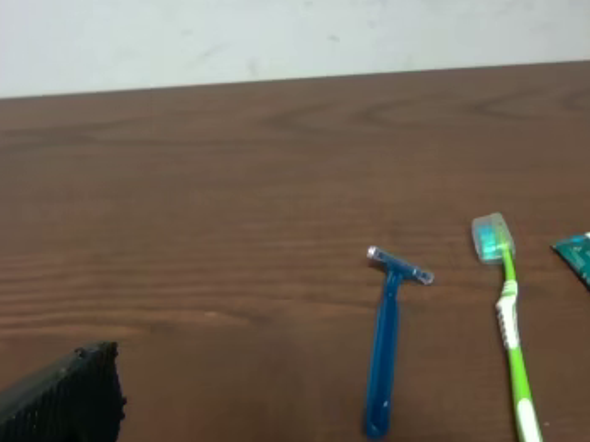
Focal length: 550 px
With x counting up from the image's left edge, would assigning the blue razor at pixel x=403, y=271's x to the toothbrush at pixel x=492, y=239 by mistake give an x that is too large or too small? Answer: too small
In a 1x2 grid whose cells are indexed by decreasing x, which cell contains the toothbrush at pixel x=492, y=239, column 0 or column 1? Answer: column 0
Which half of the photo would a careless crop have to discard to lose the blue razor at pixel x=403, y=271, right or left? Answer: right
